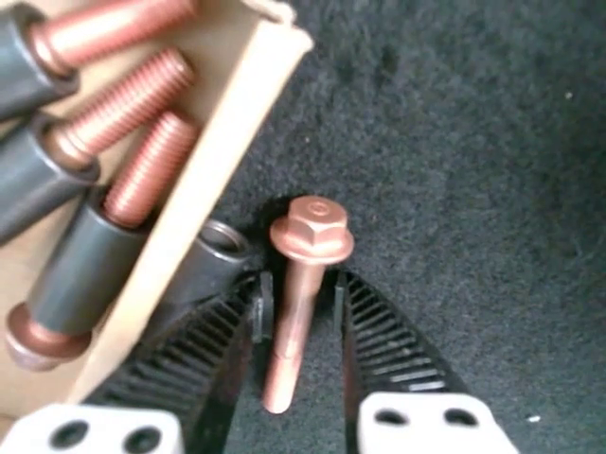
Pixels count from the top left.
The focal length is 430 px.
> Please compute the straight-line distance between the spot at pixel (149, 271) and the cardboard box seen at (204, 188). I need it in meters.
approximately 0.024 meters
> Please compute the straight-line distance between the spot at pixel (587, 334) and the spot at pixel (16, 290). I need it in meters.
approximately 0.192 meters
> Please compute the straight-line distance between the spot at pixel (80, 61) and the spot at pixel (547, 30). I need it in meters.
approximately 0.115 meters
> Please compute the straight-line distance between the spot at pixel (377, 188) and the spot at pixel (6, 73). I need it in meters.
approximately 0.097 meters
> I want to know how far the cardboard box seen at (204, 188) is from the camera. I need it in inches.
approximately 3.5 inches
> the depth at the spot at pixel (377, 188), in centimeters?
approximately 12.8 centimeters
